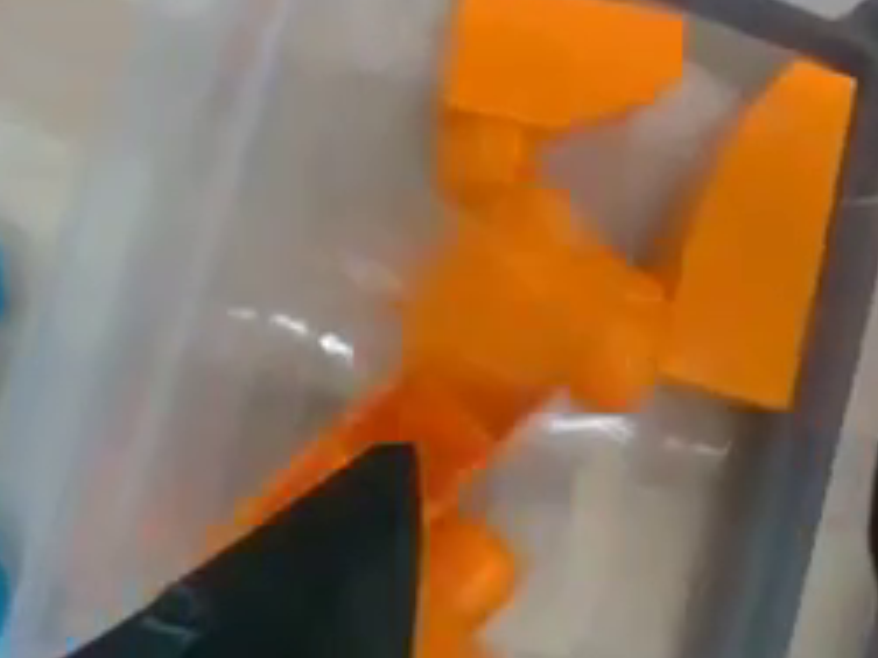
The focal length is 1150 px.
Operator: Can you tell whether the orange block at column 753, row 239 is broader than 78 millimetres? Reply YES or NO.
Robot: NO
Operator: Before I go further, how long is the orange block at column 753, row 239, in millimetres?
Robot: The overall length of the orange block at column 753, row 239 works out to 92 millimetres.
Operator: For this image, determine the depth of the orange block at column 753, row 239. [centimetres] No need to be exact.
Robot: Measured from the camera, the orange block at column 753, row 239 is 31 centimetres away.
